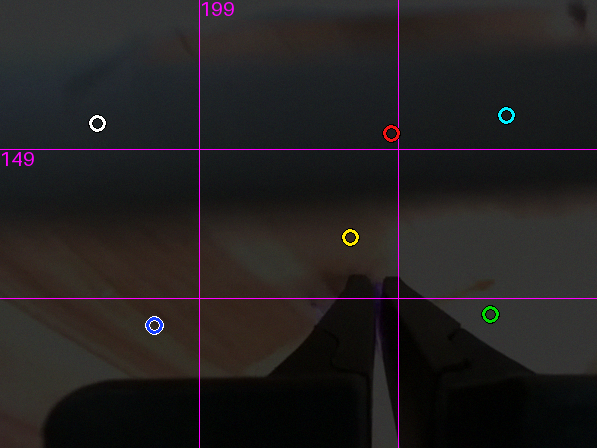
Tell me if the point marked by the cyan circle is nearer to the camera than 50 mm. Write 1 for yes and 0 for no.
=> 0
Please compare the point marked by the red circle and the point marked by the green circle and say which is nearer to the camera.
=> the point marked by the red circle
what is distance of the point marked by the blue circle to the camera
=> 127 mm
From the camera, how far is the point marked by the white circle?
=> 97 mm
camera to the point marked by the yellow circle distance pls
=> 104 mm
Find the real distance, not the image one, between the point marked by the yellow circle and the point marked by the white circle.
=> 65 mm
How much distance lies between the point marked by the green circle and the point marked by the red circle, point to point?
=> 63 mm
